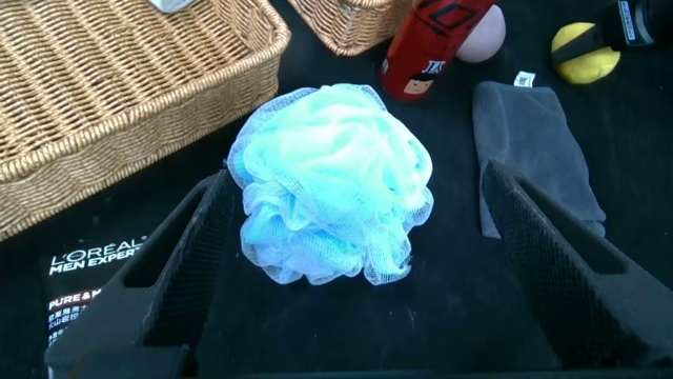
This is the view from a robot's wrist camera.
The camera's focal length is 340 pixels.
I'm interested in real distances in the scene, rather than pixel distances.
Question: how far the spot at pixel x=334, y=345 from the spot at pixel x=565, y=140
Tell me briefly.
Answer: approx 0.308 m

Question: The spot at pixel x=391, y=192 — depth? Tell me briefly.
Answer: Around 0.205 m.

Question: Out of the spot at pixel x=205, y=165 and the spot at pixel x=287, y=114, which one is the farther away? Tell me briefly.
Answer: Looks like the spot at pixel x=205, y=165.

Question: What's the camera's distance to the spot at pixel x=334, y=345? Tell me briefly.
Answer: Roughly 0.250 m from the viewpoint.

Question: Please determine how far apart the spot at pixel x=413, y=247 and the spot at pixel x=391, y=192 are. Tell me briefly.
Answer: My estimate is 0.108 m.

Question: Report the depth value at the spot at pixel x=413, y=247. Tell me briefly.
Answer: It's 0.294 m away.

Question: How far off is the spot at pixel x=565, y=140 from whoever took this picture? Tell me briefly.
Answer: Roughly 0.349 m from the viewpoint.

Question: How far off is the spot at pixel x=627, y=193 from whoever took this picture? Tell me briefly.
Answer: Roughly 0.381 m from the viewpoint.

